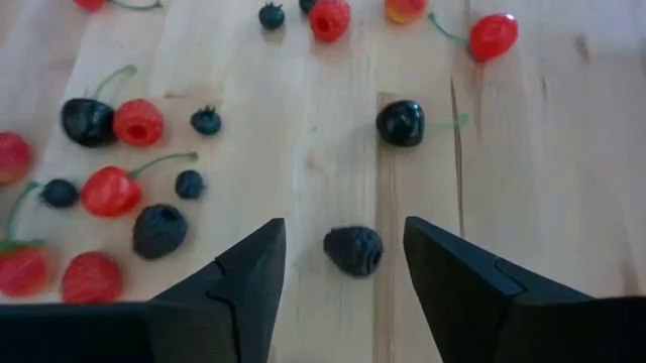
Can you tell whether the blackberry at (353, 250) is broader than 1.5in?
no
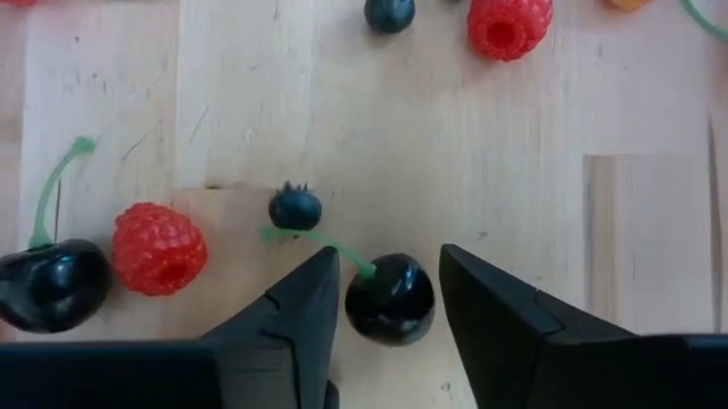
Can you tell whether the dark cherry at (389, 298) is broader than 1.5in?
no
